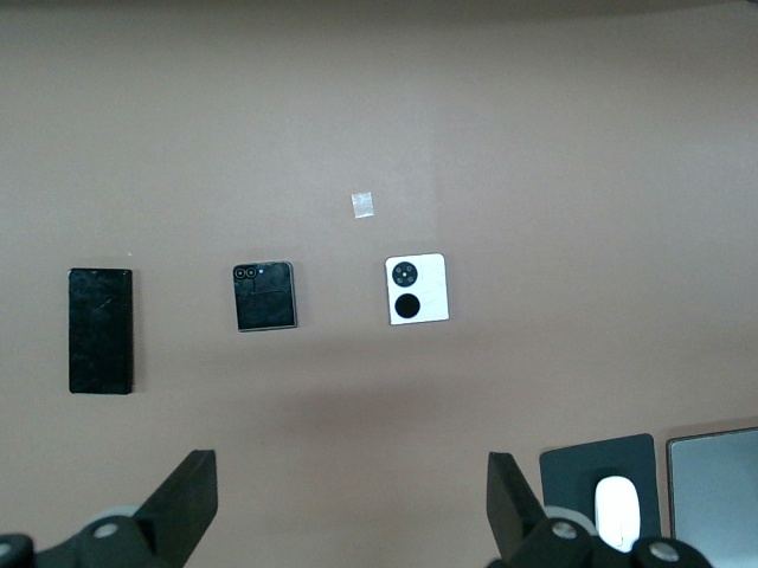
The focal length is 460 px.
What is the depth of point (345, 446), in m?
0.601
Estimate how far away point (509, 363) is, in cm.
60.5
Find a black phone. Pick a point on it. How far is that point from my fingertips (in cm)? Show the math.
Where the fingertips would meet: at (353, 462), depth ≈ 16.4 cm
Black phone: at (101, 328), depth ≈ 56.1 cm
Forward = object depth - fingertip depth = 56.1 - 16.4 = 39.7 cm
Right of the fingertips ≈ -33.6 cm
Down from the fingertips ≈ -1.4 cm
Distance = √(forward² + right² + down²) = √(39.7² + (-33.6)² + (-1.4)²) = 52.0 cm
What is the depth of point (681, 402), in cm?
62.5
